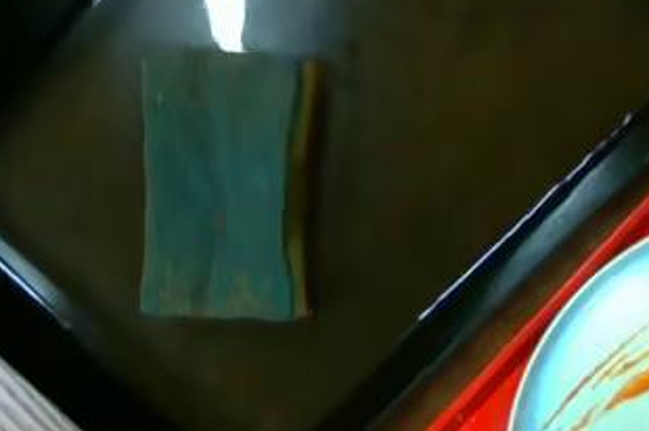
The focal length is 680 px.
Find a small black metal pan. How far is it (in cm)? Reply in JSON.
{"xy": [17, 275], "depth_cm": 25.9}
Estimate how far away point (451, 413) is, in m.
0.265
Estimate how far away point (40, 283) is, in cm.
26.0
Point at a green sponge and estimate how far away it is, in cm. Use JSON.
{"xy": [222, 180], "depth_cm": 23.6}
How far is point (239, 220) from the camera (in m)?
0.237
